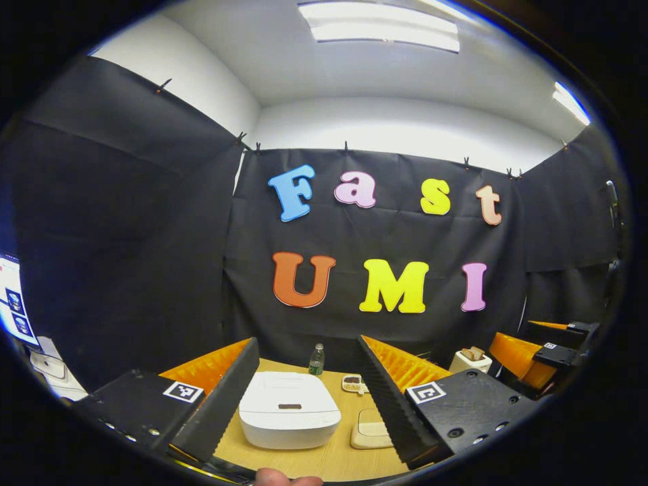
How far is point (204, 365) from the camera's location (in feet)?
0.286

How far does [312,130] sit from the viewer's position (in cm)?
169.9

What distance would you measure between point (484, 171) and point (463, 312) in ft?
2.966

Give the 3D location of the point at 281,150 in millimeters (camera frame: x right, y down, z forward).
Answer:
(-244, -614, 1138)

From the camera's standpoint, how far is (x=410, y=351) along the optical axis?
0.881 meters

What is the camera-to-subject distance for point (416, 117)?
1.550m

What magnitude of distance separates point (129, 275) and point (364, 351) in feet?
2.734

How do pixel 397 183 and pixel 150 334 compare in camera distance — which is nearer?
pixel 150 334

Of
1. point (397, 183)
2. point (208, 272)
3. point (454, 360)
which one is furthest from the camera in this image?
point (397, 183)

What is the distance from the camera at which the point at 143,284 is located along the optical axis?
0.586 m

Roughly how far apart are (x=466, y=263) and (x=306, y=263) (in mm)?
814

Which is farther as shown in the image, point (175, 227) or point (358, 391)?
point (175, 227)

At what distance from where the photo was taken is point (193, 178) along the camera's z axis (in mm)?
796

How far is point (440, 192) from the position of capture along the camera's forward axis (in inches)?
39.93

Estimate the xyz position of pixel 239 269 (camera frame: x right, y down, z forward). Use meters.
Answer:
(-0.419, 0.151, 1.013)

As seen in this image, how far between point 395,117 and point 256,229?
67.95 inches

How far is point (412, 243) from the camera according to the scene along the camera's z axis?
0.996m

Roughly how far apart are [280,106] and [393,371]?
7.994 ft

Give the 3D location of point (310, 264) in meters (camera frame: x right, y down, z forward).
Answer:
(-0.062, 0.119, 1.020)

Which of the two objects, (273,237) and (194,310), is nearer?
(194,310)

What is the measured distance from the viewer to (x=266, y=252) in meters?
1.042

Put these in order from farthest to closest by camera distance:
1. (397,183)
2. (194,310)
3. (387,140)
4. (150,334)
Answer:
(387,140), (397,183), (194,310), (150,334)

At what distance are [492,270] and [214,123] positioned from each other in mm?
1640
